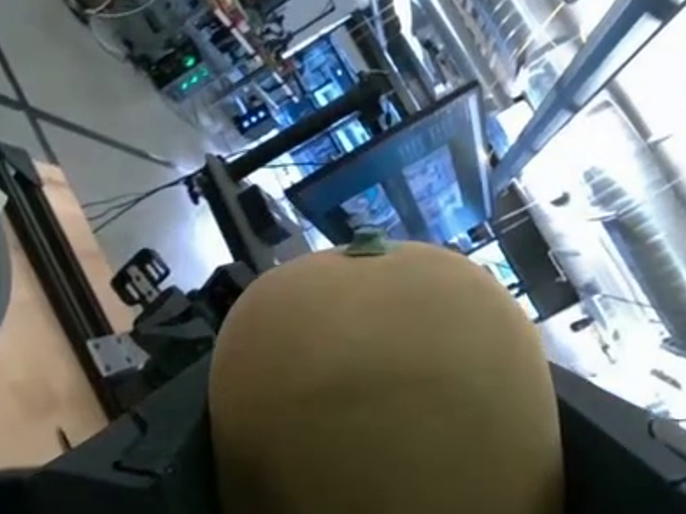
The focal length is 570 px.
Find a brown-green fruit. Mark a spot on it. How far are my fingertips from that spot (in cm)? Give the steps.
Where the fingertips would meet: pixel (370, 363), depth ≈ 11.0 cm
Brown-green fruit: pixel (383, 388), depth ≈ 7.0 cm
Forward = object depth - fingertip depth = 7.0 - 11.0 = -4.0 cm
Right of the fingertips ≈ -0.2 cm
Down from the fingertips ≈ -0.4 cm
Total distance = √(forward² + right² + down²) = √((-4.0)² + (-0.2)² + (-0.4)²) = 4.0 cm
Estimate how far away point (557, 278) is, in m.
5.237
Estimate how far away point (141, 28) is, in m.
4.894
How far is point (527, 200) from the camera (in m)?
5.190
